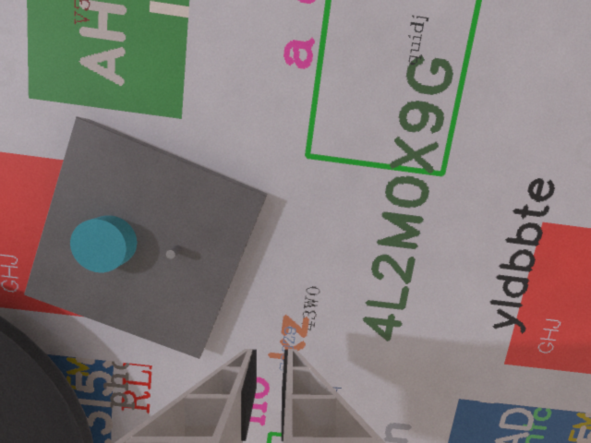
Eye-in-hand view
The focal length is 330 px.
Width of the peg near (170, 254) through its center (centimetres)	0.5
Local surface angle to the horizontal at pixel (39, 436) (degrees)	0
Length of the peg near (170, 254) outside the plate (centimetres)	1.0
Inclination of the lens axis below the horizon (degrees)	79
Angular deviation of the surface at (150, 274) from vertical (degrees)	90
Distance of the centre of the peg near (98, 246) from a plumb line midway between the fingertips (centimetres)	9.9
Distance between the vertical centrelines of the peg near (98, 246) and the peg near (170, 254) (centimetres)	3.5
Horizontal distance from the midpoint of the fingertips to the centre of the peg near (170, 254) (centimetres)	6.7
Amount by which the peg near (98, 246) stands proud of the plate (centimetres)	1.2
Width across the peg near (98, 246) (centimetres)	2.7
